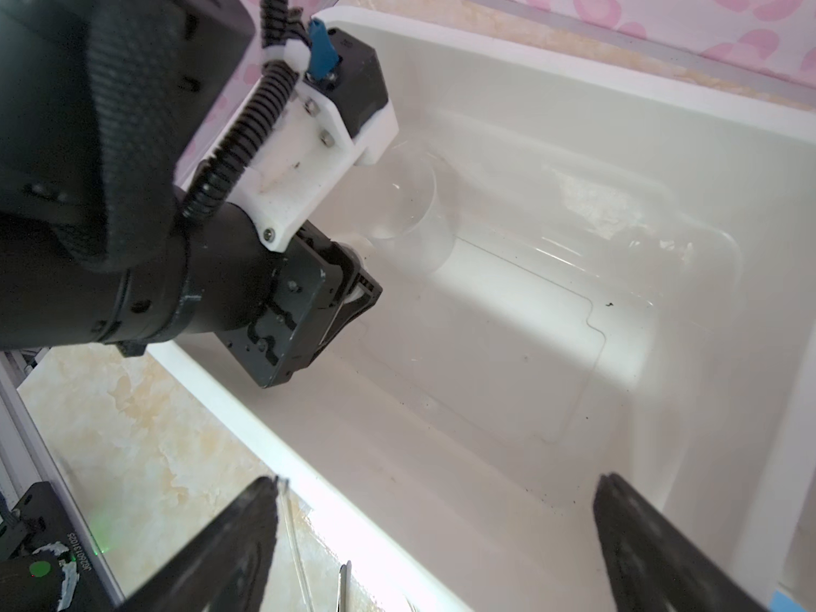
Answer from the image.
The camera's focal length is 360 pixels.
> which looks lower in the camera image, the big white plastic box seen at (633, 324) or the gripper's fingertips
The gripper's fingertips
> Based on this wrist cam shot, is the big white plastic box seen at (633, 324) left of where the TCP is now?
No
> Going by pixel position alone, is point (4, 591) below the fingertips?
Yes
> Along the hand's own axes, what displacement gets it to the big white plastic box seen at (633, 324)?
16.8 centimeters right / 7.3 centimeters down / 19.4 centimeters forward
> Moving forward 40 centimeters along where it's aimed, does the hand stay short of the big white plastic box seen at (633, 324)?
No
